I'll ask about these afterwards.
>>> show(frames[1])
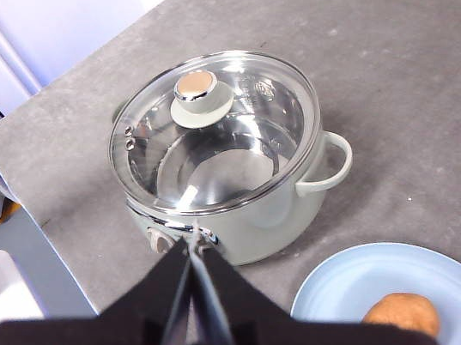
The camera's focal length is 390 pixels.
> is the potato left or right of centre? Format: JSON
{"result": "right"}
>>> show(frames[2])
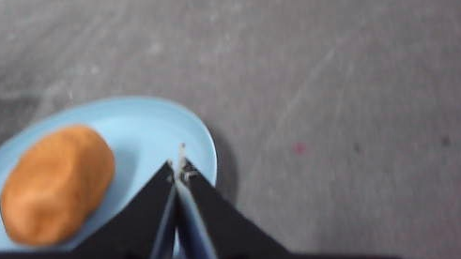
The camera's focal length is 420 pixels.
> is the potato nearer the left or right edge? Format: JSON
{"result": "left"}
